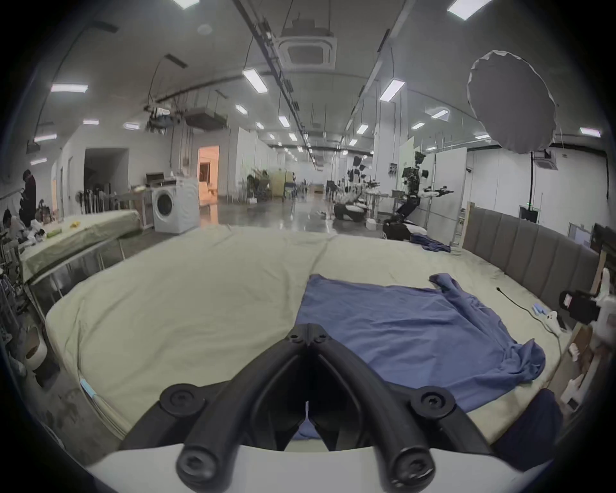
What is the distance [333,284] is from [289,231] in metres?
0.64

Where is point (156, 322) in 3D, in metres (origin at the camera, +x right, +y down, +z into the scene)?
(-0.336, 0.166, 0.289)

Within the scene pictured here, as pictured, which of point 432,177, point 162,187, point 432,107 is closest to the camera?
point 162,187

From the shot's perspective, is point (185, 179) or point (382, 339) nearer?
point (382, 339)

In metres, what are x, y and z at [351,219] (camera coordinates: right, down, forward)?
(1.065, -0.695, 4.361)

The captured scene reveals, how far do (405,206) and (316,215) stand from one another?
8.150 feet

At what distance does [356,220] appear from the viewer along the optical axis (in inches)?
169.98

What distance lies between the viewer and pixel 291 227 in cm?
339.8

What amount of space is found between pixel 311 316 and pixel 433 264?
721mm

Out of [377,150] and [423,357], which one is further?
[377,150]

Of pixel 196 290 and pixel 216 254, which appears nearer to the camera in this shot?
pixel 196 290

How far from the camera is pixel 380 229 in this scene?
11.889ft

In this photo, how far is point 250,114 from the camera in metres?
6.39

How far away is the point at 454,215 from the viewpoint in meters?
2.37

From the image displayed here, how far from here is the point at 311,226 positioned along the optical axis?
3.56 metres

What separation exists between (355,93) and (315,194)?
184.47 inches

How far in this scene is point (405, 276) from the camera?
0.62 metres

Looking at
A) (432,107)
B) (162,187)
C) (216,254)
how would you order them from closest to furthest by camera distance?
(216,254) < (162,187) < (432,107)

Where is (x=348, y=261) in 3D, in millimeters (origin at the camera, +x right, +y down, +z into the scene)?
(166, 57, 727)

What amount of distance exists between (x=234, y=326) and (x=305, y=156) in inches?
322.83

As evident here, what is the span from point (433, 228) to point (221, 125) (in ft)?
26.55

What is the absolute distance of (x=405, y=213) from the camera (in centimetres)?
263.2

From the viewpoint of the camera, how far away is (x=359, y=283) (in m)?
0.56
